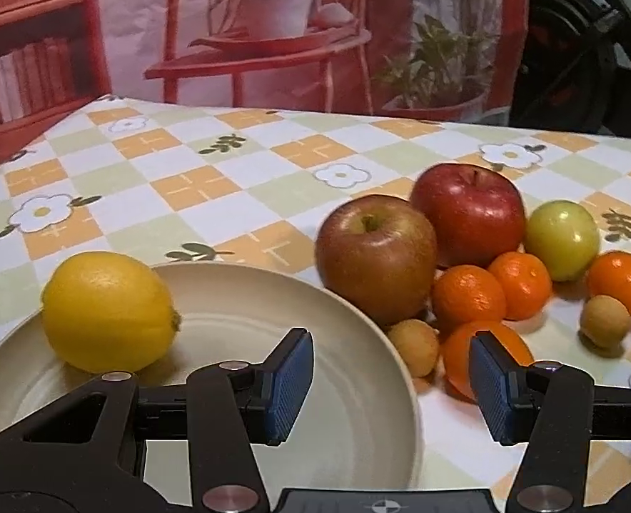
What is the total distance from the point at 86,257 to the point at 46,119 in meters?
0.660

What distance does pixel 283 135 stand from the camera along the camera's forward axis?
0.511 meters

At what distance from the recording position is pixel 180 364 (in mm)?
261

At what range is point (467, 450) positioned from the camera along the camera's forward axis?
220mm

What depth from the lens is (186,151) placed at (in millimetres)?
480

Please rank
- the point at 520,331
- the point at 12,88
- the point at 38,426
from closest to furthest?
the point at 38,426
the point at 520,331
the point at 12,88

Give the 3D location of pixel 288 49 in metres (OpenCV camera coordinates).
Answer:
(-0.060, -0.392, 0.971)

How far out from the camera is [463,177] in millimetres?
303

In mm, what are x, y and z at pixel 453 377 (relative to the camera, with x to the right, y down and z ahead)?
(62, 56, 235)

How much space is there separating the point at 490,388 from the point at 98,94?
84.7 centimetres

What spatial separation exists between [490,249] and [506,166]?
7.52 inches

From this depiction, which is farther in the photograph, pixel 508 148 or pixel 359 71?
pixel 359 71

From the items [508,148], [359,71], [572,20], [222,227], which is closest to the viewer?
[222,227]

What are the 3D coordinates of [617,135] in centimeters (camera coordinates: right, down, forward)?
(85.5, -34.0, 132.6)

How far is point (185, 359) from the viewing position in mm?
264

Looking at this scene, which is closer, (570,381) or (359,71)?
(570,381)

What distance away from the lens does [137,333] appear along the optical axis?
234 mm

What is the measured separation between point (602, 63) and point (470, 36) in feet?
1.255

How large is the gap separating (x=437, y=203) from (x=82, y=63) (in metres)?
0.703

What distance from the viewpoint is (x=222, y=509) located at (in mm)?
67

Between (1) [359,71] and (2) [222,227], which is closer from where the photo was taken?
(2) [222,227]

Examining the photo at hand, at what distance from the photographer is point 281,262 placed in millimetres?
339

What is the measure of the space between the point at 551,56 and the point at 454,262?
51.30 inches
